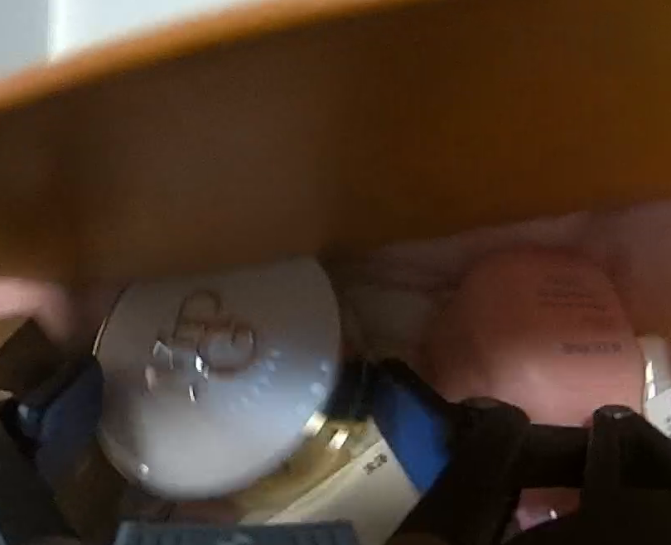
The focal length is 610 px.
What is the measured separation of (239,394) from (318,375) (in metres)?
0.016

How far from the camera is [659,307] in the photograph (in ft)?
0.445

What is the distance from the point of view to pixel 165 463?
11.7cm

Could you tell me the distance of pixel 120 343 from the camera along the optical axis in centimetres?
12.4

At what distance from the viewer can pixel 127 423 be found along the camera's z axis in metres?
0.120

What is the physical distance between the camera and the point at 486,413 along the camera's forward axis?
9.4cm

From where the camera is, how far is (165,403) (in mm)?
120

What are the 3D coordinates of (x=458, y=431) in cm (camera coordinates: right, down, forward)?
(1.9, 2.4, 9.1)

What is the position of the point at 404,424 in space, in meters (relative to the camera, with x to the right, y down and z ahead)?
(0.012, 0.026, 0.106)

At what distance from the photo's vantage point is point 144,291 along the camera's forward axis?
12.8cm

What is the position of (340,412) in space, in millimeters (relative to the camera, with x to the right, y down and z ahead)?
(1, 28, 122)

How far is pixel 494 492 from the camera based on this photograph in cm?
7.5

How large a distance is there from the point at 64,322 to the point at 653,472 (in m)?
0.132

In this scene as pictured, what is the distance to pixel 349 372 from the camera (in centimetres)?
12.2

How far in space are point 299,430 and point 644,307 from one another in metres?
0.086
